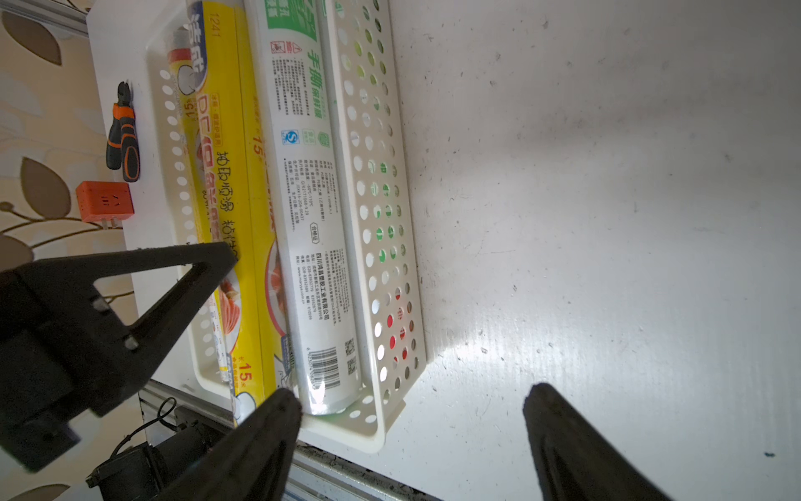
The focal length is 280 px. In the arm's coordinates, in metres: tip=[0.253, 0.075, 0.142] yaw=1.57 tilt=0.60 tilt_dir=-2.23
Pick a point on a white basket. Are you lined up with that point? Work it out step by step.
White basket: at (385, 280)
Spot straight below the gripper: (489, 299)
Error right in the image ≈ -0.061 m
Error up in the image ≈ 0.018 m
Image right, in the arm's axes = (cos(yaw), sin(yaw)) = (cos(1.57), sin(1.57)) = (0.001, 1.000)
Image up, in the arm's axes = (-sin(yaw), cos(yaw)) = (-1.000, 0.001)
Move = error right × image right + error up × image up = -0.061 × (0.001, 1.000) + 0.018 × (-1.000, 0.001) = (-0.018, -0.061) m
New position = tip + move = (0.253, 0.075) + (-0.018, -0.061) = (0.235, 0.014) m
Distance to move = √((-0.018)² + (-0.061)²) = 0.064 m
Lined up (within 0.02 m)? 0.064 ≥ 0.02, so no
